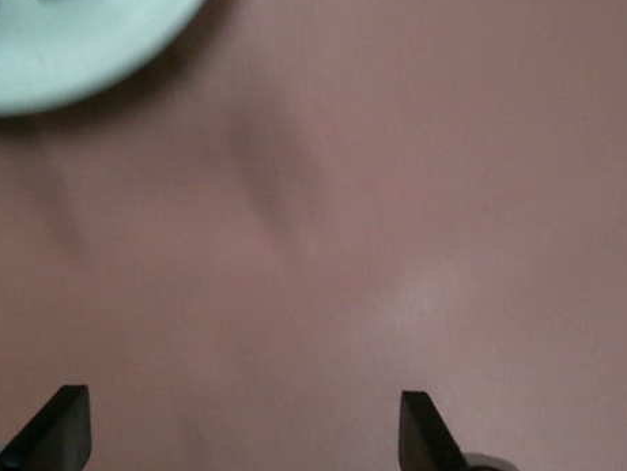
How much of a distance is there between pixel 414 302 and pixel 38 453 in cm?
17.2

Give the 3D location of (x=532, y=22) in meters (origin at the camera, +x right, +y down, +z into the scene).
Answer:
(0.096, -0.093, 0.233)

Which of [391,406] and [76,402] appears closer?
[76,402]

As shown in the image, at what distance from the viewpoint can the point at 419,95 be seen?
233mm

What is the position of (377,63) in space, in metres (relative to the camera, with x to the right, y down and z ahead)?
(0.028, -0.075, 0.228)

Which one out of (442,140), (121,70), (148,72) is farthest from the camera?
(442,140)

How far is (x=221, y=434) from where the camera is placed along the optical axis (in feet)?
0.819

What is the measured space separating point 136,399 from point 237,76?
0.154 metres

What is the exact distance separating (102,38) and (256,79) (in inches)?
2.54

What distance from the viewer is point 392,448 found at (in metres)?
0.261

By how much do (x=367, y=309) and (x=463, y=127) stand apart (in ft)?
0.304

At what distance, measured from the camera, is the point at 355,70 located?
227 mm

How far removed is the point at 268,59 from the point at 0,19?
11.0cm

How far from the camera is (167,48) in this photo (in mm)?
216

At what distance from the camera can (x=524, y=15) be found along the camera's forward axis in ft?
0.761

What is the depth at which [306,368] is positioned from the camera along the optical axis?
9.79 inches

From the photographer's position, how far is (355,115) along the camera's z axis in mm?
231

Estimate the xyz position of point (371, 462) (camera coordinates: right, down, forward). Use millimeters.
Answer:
(28, 110, 261)

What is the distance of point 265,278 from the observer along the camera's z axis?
9.40 inches

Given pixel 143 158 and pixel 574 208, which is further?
pixel 574 208

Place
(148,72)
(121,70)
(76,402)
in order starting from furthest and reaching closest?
(148,72) → (121,70) → (76,402)

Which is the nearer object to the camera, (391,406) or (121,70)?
(121,70)
